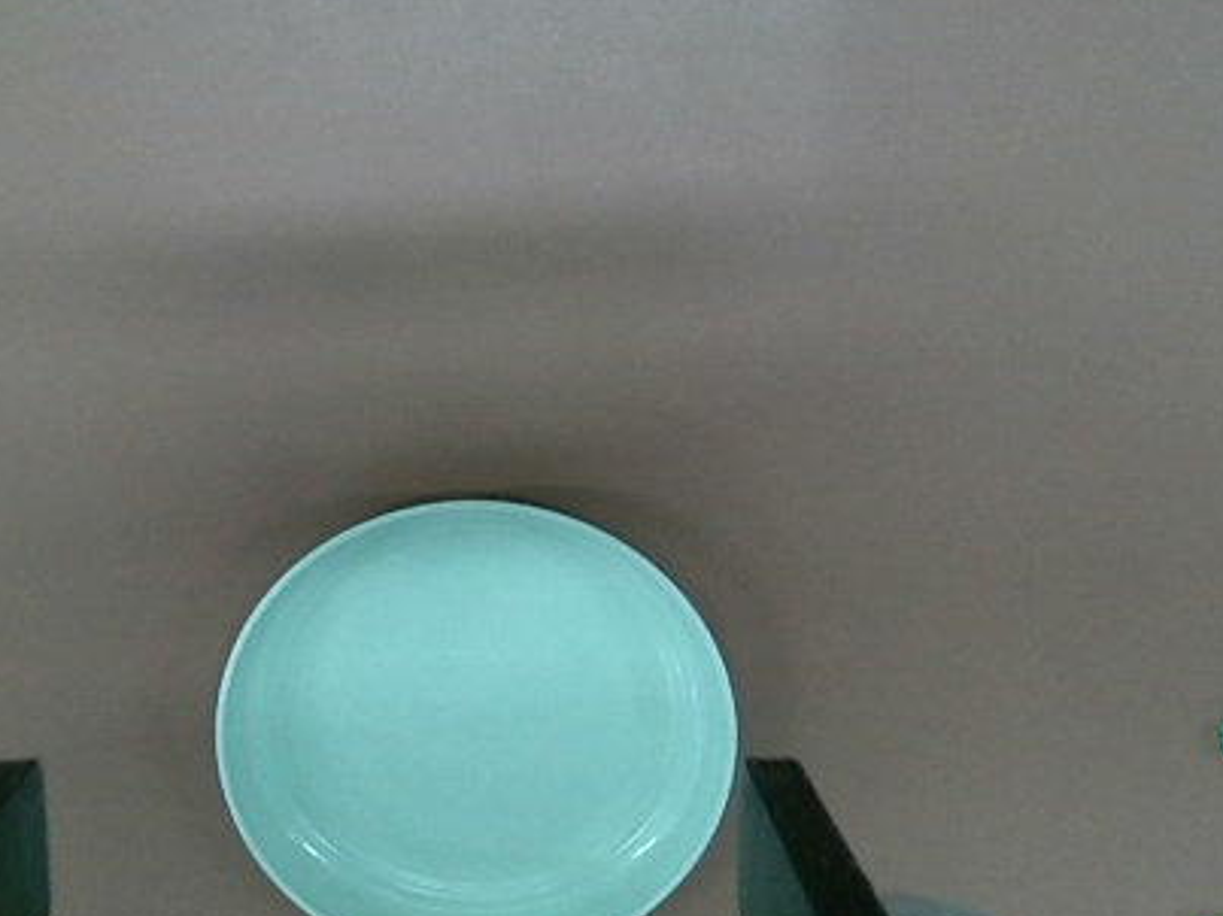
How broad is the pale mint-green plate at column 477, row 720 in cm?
19.5 centimetres
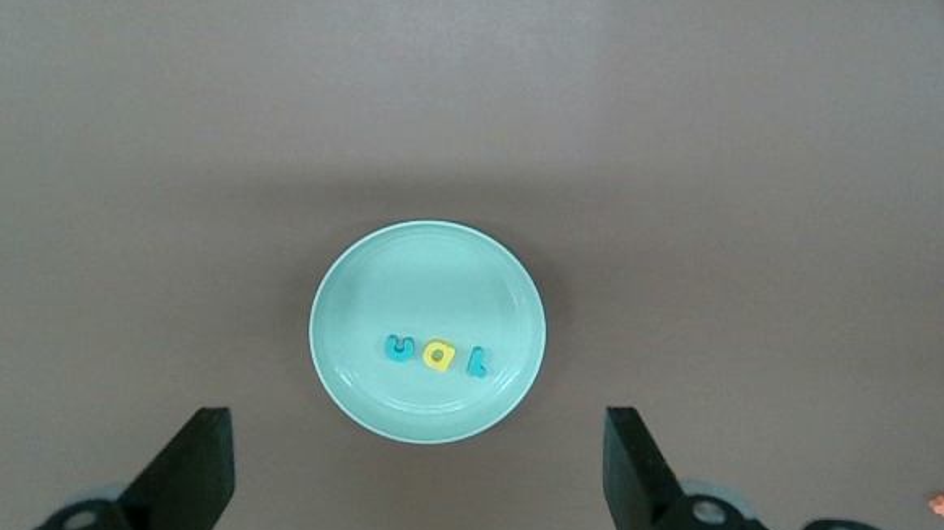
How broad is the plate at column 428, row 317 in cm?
19.8 centimetres
